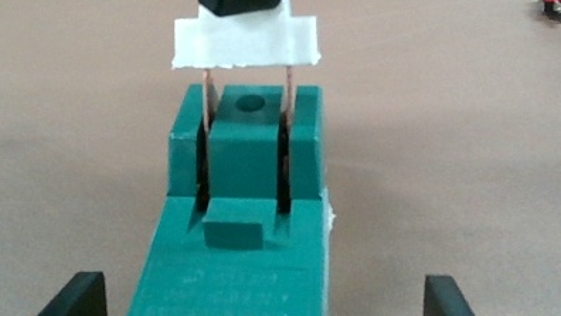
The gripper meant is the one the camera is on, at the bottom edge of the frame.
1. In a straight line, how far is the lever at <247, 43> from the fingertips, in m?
Looks like 0.08 m.
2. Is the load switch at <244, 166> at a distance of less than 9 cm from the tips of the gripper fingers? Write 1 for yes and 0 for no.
1
